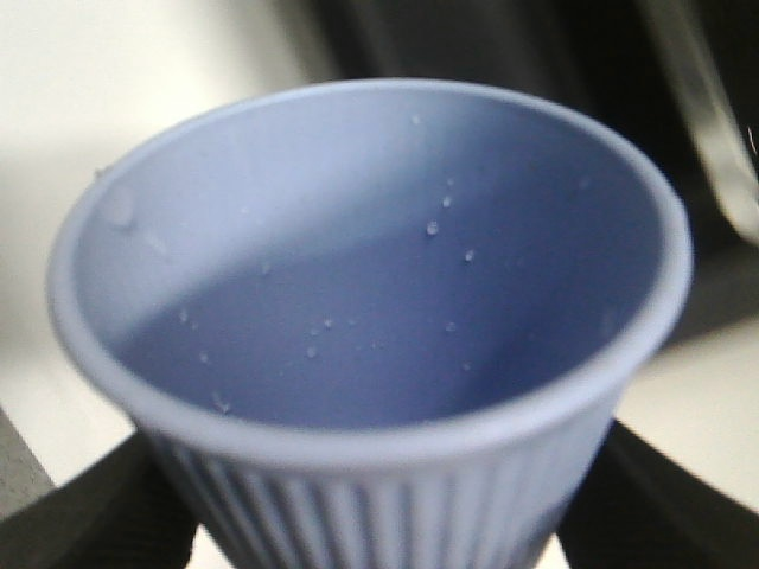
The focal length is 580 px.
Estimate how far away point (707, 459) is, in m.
0.400
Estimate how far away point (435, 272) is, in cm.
12.7
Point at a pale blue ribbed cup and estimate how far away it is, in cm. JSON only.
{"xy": [372, 305], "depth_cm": 13.4}
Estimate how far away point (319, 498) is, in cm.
5.6
